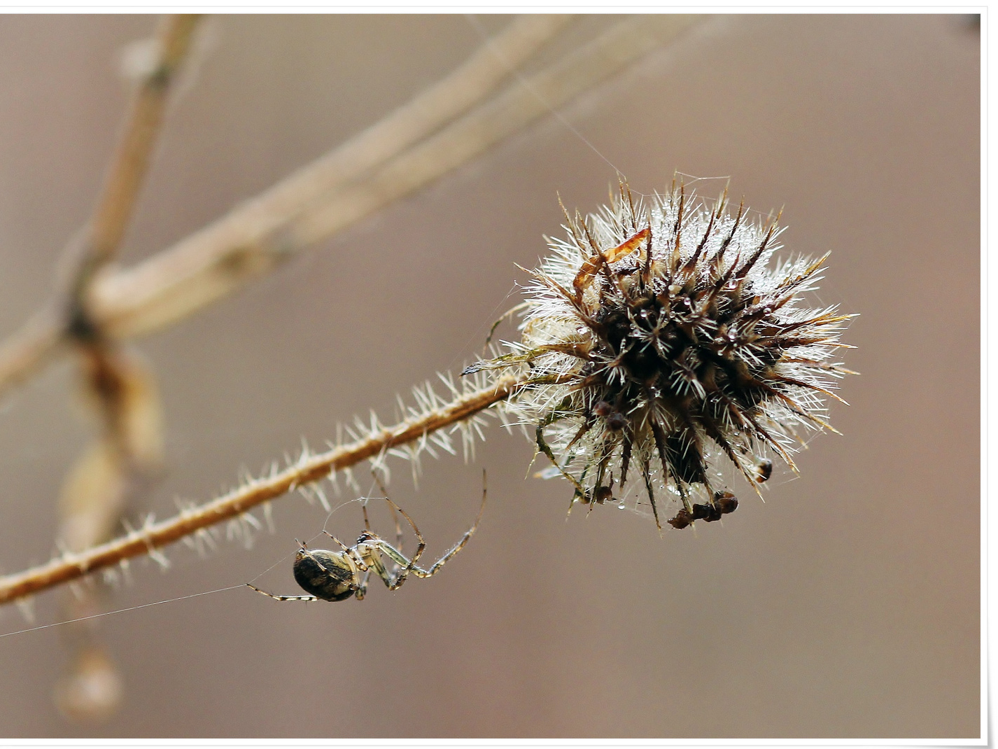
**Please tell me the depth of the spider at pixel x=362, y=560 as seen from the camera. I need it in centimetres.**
7.9

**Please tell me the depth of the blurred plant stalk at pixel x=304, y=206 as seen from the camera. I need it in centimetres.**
8.8

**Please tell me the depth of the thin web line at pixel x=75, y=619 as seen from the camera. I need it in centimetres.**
7.9

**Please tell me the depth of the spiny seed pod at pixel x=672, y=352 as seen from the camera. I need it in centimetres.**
5.8

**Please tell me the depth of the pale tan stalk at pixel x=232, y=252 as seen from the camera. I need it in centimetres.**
8.6

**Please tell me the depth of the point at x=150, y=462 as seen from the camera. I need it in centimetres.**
8.8

